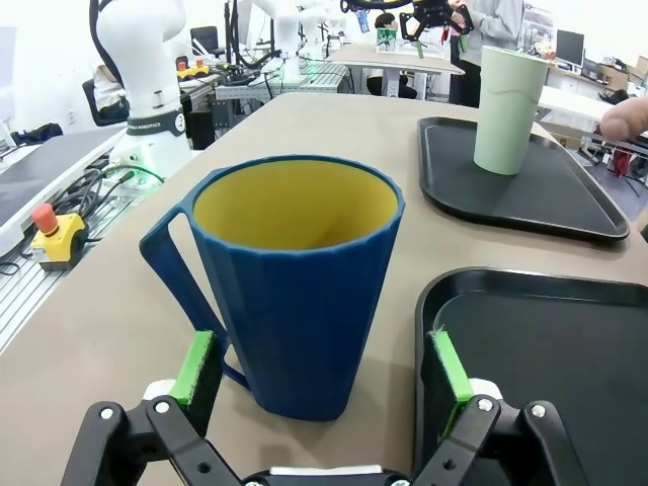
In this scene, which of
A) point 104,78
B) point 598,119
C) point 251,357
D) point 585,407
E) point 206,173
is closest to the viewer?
point 251,357

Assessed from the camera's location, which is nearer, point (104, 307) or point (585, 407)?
point (585, 407)

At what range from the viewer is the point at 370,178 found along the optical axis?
0.500 feet

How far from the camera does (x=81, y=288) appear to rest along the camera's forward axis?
26.1cm

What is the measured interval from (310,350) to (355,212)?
66 mm

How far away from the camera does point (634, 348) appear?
19.8 centimetres

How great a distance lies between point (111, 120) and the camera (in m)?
2.076

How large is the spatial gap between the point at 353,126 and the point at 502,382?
1.594 feet

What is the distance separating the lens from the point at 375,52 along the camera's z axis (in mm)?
1816

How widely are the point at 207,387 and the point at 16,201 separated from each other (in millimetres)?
781

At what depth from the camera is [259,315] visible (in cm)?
12.0

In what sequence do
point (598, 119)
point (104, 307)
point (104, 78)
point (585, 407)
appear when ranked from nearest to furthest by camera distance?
point (585, 407), point (104, 307), point (598, 119), point (104, 78)

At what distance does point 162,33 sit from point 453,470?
2.476ft

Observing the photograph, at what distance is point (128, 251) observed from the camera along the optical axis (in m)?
0.302

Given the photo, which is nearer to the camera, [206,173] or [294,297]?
[294,297]

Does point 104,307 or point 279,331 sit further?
point 104,307

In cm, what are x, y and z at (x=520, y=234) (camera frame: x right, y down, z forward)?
(19.4, -1.7, 32.6)

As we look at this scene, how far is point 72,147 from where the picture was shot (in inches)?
32.19

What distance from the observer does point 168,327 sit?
9.10 inches

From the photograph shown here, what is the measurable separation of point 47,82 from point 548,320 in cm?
333.0

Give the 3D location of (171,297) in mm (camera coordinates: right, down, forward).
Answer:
(-114, 34, 255)

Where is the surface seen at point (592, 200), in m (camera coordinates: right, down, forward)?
(0.355, -0.067, 0.391)

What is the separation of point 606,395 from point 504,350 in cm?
8.2
